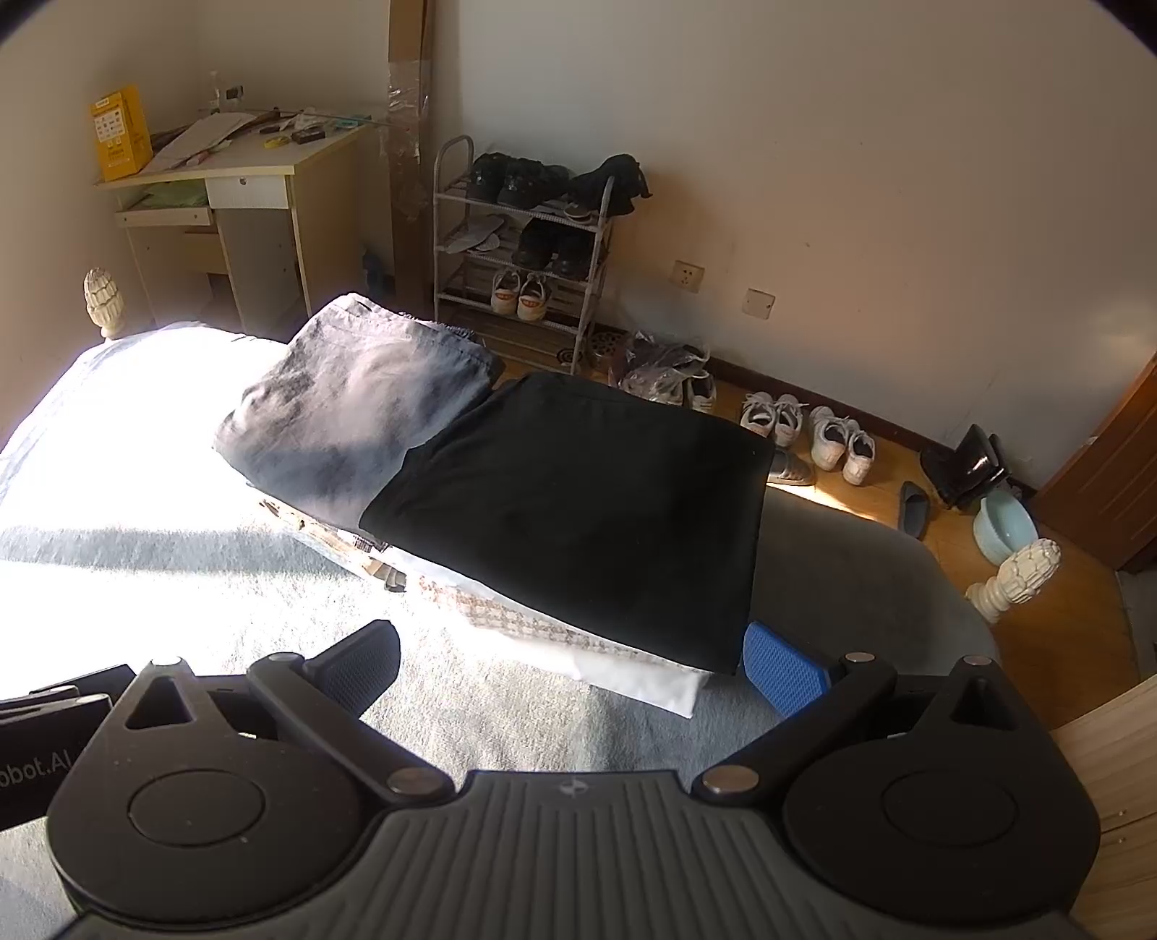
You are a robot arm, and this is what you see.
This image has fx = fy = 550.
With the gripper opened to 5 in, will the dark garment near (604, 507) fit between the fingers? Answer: no
